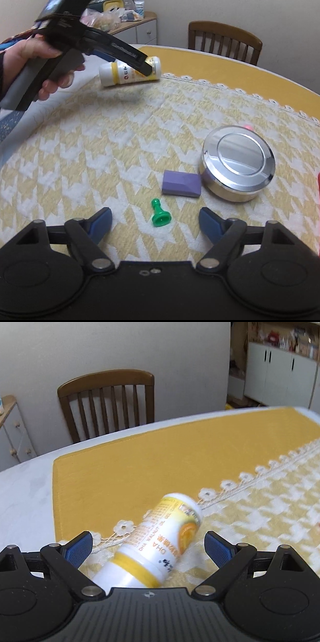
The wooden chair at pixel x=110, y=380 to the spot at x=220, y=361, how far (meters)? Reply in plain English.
That's roughly 0.763 m.

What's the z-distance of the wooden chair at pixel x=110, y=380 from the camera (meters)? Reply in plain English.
It's roughly 0.775 m from the lens.

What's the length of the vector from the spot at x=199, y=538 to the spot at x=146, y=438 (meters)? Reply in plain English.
About 0.199 m apart.

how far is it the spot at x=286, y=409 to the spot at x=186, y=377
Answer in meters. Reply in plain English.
Somewhere around 0.725 m.

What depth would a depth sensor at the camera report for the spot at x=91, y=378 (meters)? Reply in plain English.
The depth is 0.750 m.

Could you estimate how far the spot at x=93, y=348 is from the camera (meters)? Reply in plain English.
I'd estimate 0.716 m.

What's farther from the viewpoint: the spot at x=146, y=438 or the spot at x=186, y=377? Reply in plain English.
That's the spot at x=186, y=377.

